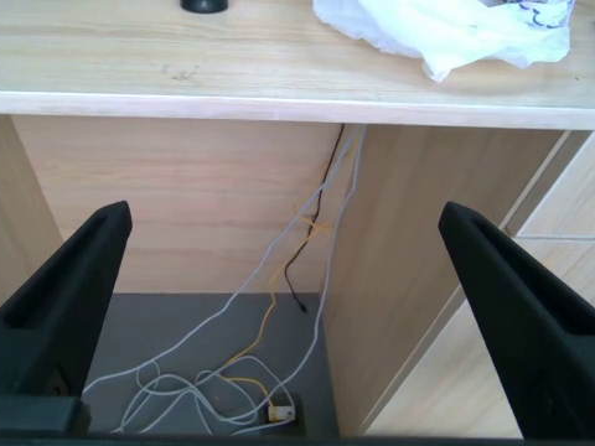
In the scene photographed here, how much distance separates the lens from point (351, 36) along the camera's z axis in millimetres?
411

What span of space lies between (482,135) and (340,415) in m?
0.866

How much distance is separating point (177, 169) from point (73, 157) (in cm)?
24.1

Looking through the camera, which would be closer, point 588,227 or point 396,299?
point 588,227

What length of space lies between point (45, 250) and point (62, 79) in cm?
85.0

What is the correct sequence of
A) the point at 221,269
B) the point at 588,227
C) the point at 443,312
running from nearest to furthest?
the point at 588,227 < the point at 443,312 < the point at 221,269

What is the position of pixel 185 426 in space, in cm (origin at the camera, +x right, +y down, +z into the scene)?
(-29.8, 54.5, 107.0)

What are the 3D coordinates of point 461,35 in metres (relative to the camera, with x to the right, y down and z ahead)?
(0.135, -0.156, 0.359)

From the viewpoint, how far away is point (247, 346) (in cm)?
123.2

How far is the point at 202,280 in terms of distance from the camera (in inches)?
50.93

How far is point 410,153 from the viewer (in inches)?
28.04

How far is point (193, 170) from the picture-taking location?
989mm

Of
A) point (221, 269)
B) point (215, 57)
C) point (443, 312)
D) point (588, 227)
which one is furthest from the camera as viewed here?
point (221, 269)

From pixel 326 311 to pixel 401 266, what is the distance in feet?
1.880

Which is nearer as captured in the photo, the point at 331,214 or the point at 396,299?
the point at 396,299

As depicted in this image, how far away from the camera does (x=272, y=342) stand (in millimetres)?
1246

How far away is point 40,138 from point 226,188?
1.442ft

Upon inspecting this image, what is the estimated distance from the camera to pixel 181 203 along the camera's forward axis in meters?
1.059

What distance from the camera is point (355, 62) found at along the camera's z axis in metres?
0.380

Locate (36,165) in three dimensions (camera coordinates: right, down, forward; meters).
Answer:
(-0.616, -0.136, 0.927)

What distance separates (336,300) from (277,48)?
33.90 inches

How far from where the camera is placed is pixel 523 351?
98 millimetres
